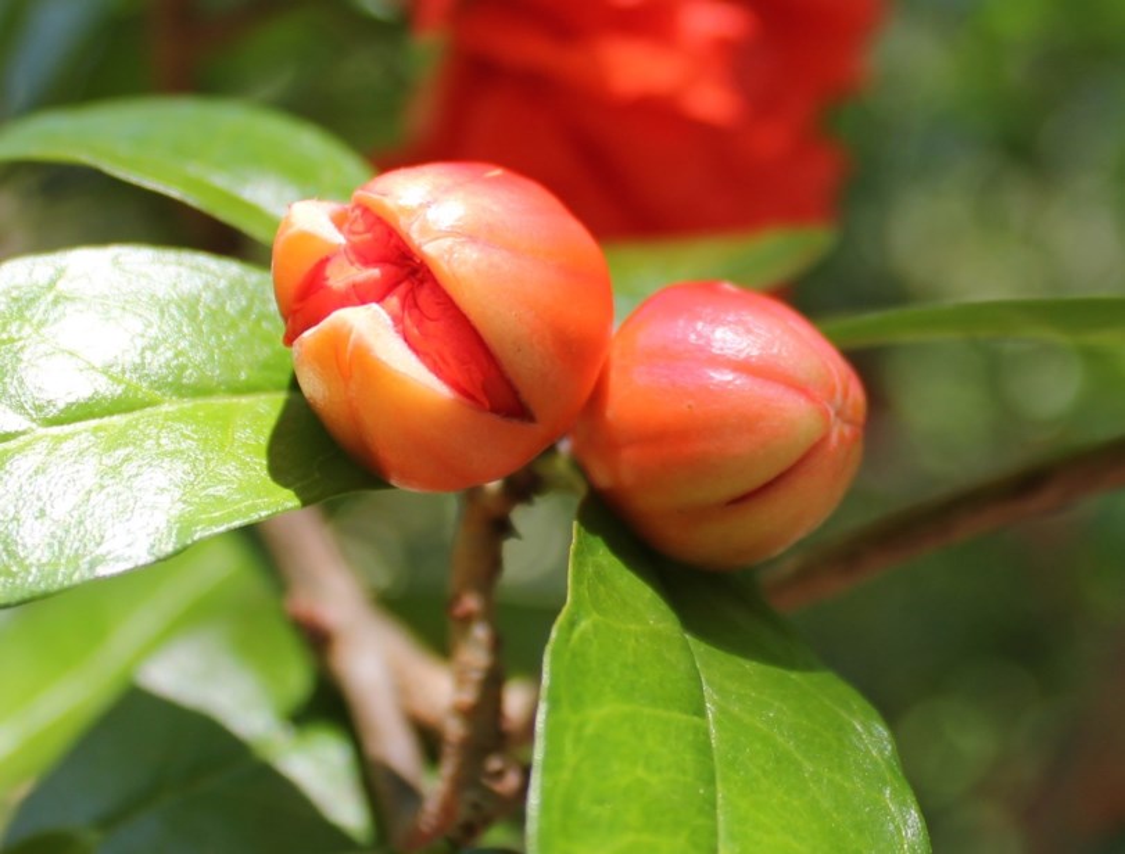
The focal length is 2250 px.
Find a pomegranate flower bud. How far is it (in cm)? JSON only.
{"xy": [443, 319], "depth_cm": 11.2}
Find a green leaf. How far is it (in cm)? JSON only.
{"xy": [713, 261], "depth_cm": 16.7}
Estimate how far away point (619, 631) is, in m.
0.11
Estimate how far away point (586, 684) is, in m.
0.11
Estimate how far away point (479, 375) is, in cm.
11.2
